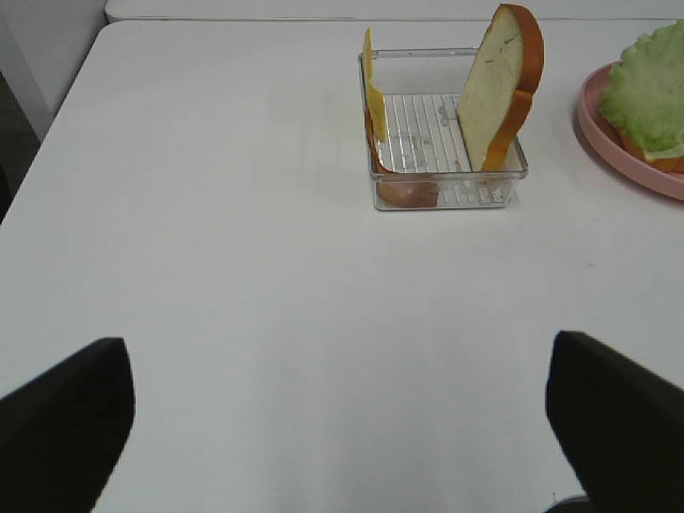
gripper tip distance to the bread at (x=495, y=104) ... 39 centimetres.
